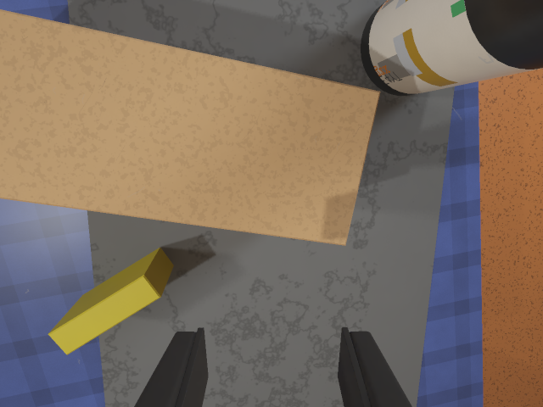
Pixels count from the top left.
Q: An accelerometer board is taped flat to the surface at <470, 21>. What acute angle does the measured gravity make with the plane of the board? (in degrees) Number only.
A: 1
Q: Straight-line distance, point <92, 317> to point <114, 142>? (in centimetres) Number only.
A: 11.9
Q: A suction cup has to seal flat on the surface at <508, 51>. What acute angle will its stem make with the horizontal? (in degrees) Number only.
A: 0
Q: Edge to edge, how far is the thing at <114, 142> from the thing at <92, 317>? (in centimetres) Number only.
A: 4.7
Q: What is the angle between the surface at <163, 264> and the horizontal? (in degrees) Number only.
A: 90
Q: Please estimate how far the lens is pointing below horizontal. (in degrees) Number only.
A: 76
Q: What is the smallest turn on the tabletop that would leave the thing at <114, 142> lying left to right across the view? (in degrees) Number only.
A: 10
